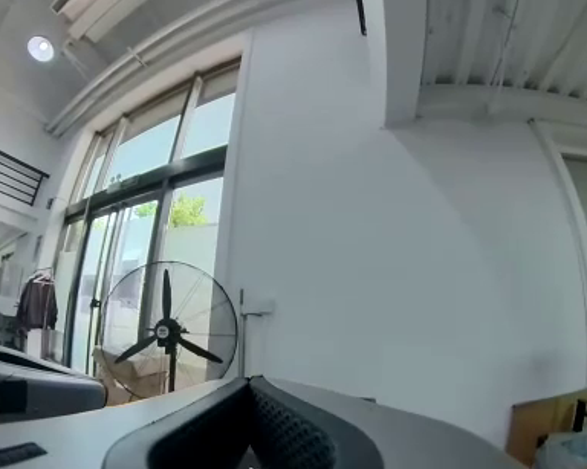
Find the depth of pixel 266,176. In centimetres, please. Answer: 154.4 cm
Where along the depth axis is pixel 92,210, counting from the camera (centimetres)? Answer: 243.0 cm
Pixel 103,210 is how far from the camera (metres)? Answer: 2.395 m
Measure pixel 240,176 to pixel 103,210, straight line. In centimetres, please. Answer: 219.5 cm
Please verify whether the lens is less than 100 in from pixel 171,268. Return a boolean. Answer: true
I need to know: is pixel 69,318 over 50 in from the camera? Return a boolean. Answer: true
